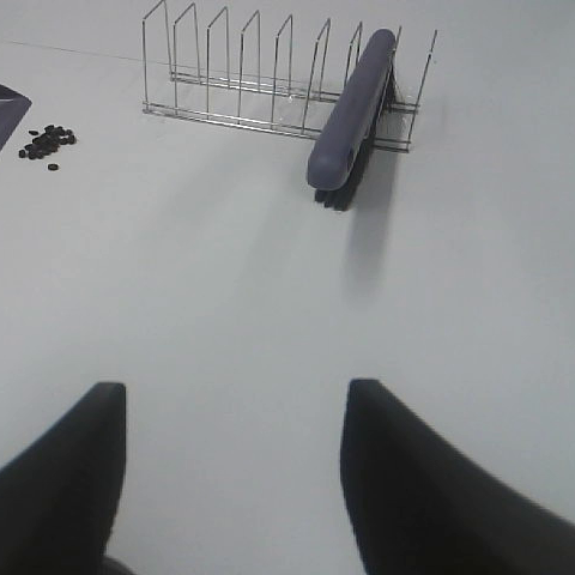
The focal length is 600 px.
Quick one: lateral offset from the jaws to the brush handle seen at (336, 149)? right: 7.7 cm
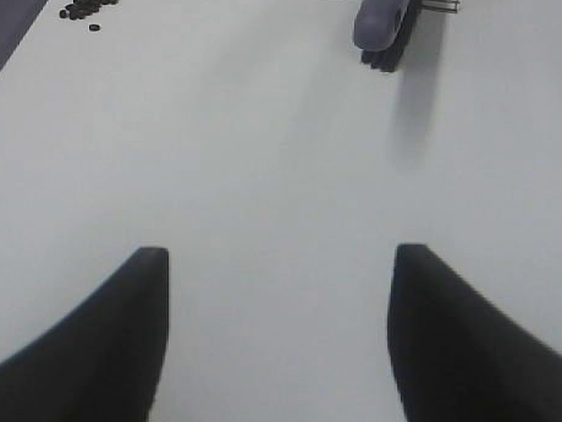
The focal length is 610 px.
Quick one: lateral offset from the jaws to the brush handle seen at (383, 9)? right: 7.7 cm
